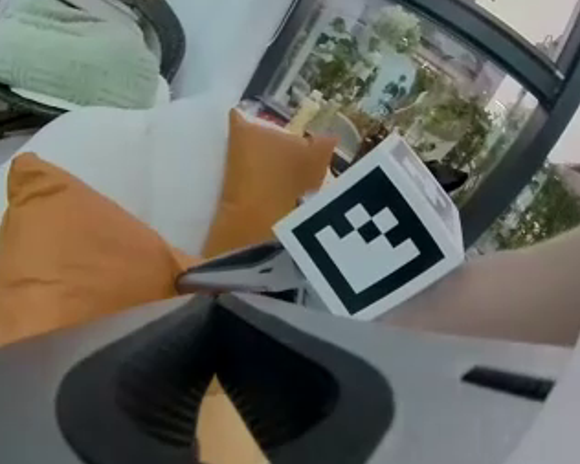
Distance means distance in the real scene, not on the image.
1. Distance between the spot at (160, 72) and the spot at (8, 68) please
~38.1 cm
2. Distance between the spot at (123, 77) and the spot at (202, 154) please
~21.8 cm
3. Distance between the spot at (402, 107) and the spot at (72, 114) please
~102.8 cm
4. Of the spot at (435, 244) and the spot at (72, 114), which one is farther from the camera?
the spot at (72, 114)
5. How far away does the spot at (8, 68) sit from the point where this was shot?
~26.0 cm
